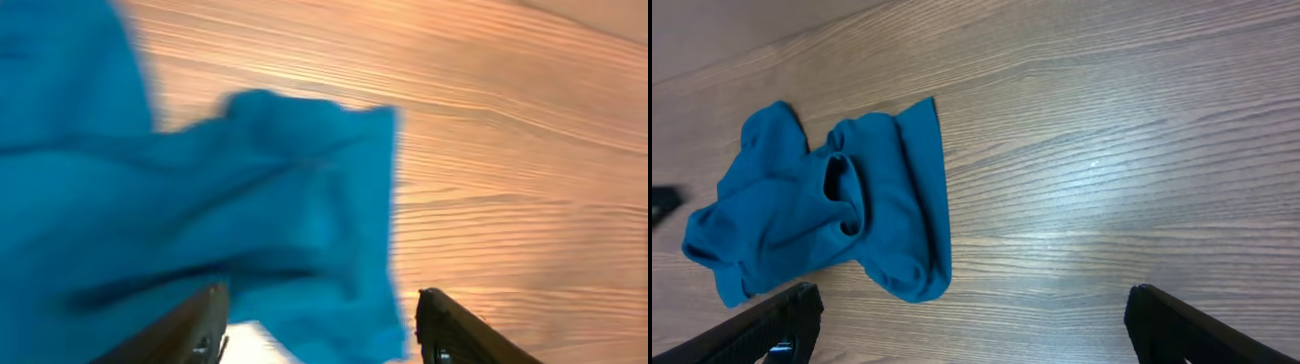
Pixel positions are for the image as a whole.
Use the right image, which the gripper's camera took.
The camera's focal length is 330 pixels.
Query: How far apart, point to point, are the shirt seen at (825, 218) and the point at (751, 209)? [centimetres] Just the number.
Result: 14.7
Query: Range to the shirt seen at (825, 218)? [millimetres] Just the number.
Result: 478
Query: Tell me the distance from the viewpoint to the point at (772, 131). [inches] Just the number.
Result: 21.7
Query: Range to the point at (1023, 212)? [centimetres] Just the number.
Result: 41.5
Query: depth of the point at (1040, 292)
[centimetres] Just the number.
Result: 40.0
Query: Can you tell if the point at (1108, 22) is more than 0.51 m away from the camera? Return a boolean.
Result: False
